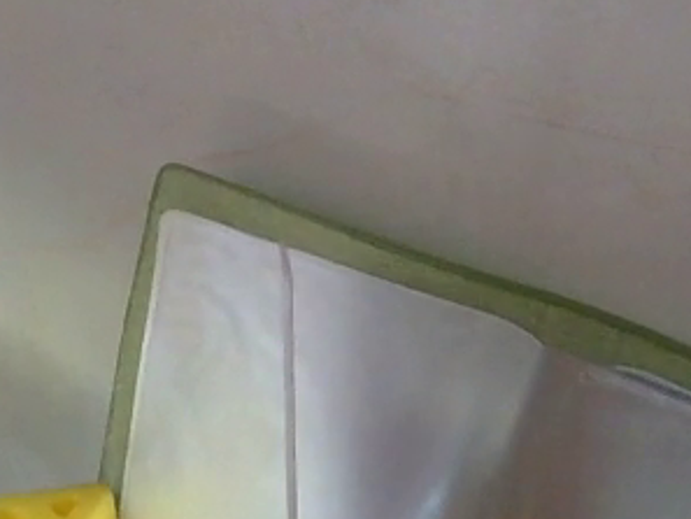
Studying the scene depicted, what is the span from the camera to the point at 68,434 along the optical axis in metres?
0.215

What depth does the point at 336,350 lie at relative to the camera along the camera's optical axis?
0.548ft

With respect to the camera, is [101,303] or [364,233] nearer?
[364,233]

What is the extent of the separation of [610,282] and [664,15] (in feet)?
0.126

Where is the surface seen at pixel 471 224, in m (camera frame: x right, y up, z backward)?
(0.020, 0.005, -0.153)

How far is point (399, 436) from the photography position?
0.160m

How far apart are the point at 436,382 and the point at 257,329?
4.0 cm

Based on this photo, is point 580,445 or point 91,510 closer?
point 580,445

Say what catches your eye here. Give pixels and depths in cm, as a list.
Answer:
- card holder (245, 226): 18.1 cm

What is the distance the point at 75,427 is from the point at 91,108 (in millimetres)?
75

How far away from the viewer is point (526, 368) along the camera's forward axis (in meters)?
0.146

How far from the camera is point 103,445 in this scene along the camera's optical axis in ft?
0.678

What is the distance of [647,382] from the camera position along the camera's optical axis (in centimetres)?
13.6

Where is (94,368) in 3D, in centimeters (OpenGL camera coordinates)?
(-5.9, -2.6, -20.9)

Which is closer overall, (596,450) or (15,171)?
(596,450)

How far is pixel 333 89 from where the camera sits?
0.169 m

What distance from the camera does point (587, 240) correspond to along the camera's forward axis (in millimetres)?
142
